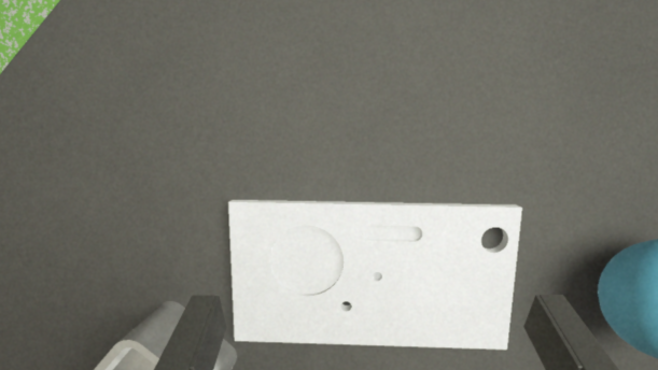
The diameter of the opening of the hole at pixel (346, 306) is 7 millimeters.
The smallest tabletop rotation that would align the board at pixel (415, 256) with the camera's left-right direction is 0°.
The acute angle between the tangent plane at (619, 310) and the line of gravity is 12°.
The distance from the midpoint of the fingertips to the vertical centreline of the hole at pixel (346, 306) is 54 millimeters.
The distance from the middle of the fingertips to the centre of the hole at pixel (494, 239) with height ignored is 74 millimeters.
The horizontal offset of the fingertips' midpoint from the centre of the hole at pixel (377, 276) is 35 millimeters.
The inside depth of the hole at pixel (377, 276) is 4 millimeters.
